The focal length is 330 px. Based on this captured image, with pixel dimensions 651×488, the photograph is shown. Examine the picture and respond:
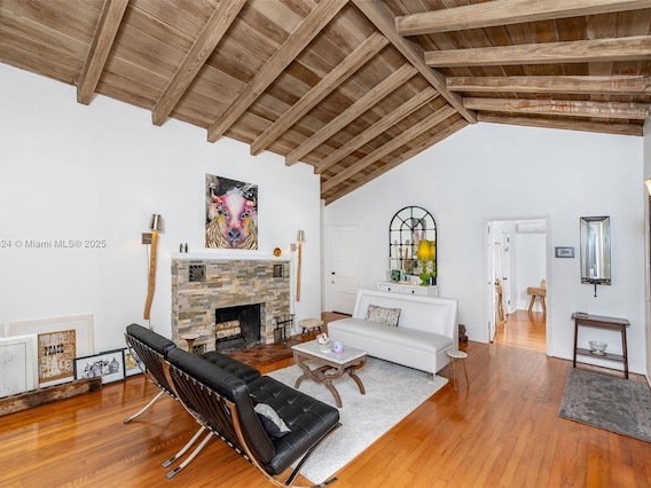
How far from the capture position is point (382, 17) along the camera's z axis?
3133mm

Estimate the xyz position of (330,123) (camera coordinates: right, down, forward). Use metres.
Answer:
(0.08, -1.87, 5.07)

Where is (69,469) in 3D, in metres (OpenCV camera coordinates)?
(-1.87, 1.65, 2.40)

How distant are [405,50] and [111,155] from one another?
369 centimetres

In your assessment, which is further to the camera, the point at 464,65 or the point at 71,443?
the point at 464,65

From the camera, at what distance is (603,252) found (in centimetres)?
459

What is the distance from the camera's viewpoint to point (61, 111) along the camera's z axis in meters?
3.69

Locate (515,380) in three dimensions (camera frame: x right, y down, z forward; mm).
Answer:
(2348, 1695, 4058)

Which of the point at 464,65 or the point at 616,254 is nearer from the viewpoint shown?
the point at 464,65

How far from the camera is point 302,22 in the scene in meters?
3.25

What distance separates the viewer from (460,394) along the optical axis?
3.69 meters

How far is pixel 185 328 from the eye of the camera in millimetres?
4622

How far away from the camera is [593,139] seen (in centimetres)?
466

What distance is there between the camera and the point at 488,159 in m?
5.66

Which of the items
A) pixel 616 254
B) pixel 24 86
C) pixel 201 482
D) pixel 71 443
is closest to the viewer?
pixel 201 482

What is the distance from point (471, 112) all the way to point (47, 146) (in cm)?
589

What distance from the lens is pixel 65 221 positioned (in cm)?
373

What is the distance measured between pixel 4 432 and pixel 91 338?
1.15 metres

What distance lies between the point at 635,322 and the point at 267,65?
5.73m

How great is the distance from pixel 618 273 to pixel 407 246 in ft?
10.7

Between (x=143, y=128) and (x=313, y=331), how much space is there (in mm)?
4371

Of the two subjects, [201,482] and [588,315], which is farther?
[588,315]

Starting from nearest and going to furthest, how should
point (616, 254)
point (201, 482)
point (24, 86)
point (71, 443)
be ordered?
point (201, 482) → point (71, 443) → point (24, 86) → point (616, 254)
